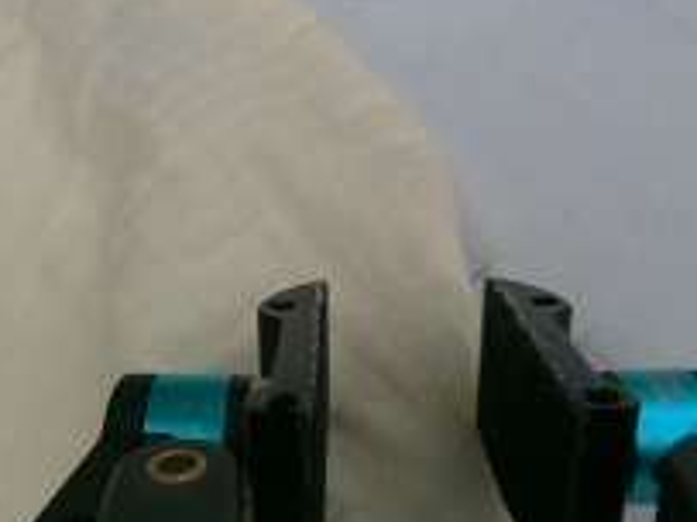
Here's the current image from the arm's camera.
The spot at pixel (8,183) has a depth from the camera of 0.14 m.
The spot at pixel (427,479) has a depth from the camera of 0.09 m.
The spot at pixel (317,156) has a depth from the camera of 0.13 m.
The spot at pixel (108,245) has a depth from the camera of 0.13 m.
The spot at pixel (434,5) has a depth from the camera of 0.15 m.
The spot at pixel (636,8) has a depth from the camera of 0.14 m.
